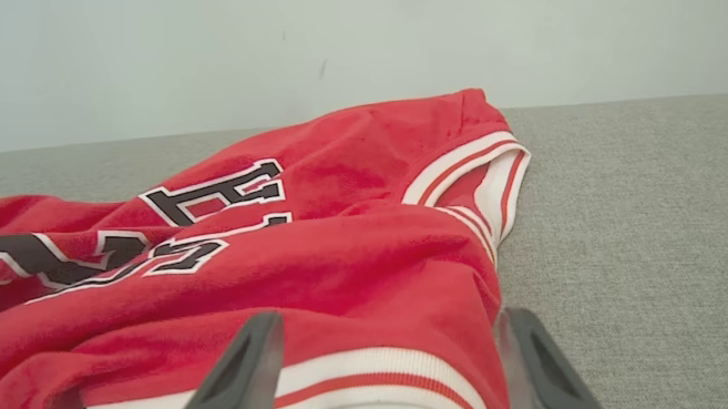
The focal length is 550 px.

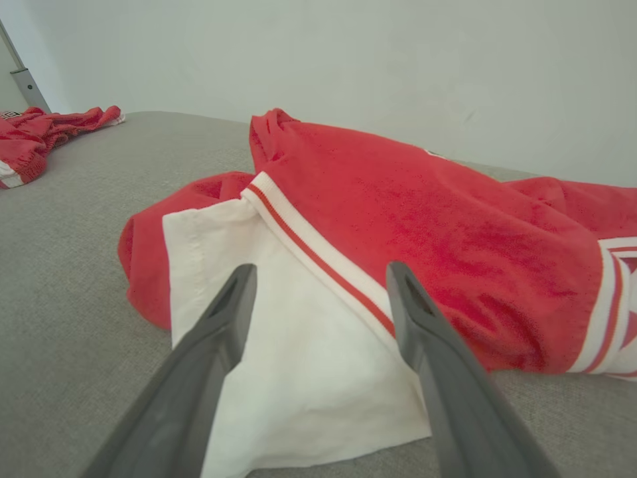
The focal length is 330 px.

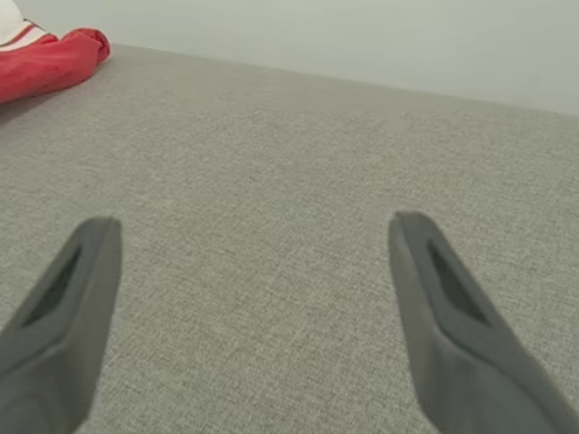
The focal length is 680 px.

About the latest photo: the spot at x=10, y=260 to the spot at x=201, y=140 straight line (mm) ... 125
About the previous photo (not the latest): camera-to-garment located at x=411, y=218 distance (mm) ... 158
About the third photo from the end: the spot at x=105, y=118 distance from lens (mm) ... 664
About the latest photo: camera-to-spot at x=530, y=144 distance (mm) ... 353
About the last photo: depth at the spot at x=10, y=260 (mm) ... 297
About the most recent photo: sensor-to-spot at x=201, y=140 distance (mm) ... 373
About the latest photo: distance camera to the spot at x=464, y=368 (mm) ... 82
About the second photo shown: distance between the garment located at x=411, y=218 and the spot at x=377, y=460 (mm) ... 110
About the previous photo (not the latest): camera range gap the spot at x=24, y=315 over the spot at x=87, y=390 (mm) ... 47
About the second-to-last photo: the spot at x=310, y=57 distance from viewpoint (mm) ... 546
